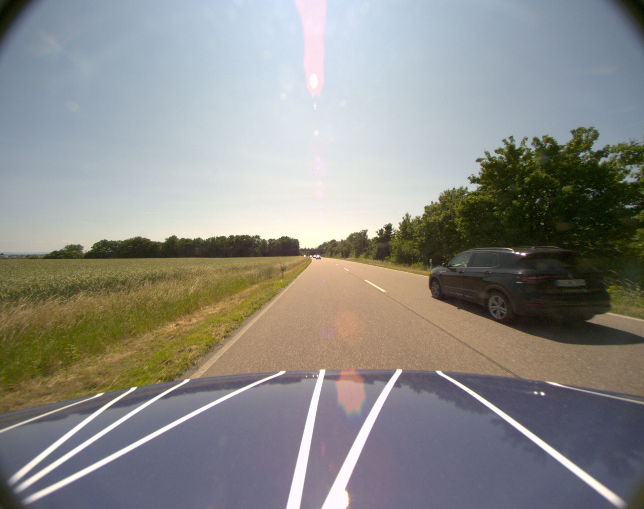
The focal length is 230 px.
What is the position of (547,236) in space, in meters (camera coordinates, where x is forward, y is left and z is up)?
(10.65, -10.56, 0.97)

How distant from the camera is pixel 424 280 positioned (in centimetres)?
1319

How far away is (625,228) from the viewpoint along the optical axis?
9.16 m

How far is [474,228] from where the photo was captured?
14459mm

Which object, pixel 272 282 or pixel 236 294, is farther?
pixel 272 282

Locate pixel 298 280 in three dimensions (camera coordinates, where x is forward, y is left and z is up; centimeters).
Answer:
(1512, 167, -157)

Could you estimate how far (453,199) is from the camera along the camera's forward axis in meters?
21.5

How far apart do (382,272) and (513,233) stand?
9.26 metres

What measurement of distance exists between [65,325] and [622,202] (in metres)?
18.2

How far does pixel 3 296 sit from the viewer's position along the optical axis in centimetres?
564

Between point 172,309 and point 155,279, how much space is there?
16.3ft

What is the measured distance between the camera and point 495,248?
12.8m

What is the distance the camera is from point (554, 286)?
3.54 meters

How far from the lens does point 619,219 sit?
9.10 metres

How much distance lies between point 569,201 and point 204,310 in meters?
15.8

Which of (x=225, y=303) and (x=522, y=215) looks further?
(x=522, y=215)

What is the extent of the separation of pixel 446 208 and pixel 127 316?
78.3ft

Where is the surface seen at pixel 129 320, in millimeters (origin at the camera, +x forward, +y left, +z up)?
(5914, 5080, -1651)

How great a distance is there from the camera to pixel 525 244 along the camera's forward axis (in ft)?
36.5

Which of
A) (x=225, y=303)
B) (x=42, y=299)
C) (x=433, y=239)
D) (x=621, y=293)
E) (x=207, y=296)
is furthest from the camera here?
(x=433, y=239)

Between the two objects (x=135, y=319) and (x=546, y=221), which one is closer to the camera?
(x=135, y=319)

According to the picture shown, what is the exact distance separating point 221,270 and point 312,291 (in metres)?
10.0

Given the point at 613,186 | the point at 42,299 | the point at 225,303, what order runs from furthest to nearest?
the point at 613,186, the point at 225,303, the point at 42,299
